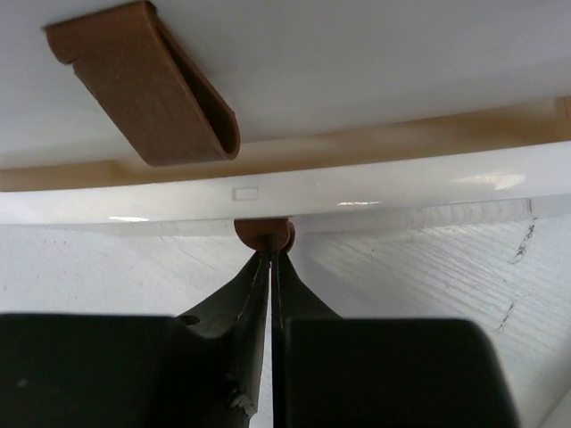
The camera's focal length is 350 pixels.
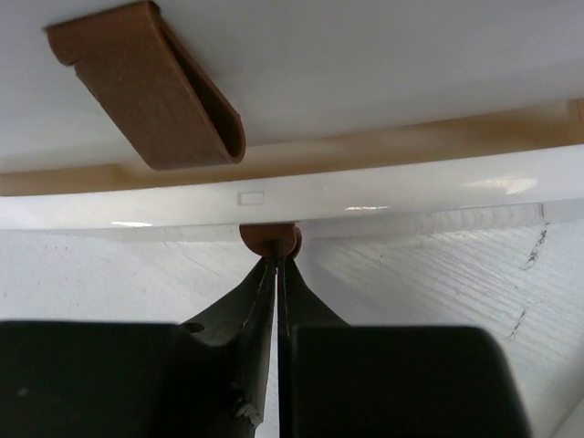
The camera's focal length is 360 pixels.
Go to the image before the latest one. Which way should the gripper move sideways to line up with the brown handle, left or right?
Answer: Left
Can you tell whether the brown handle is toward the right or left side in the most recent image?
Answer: Left
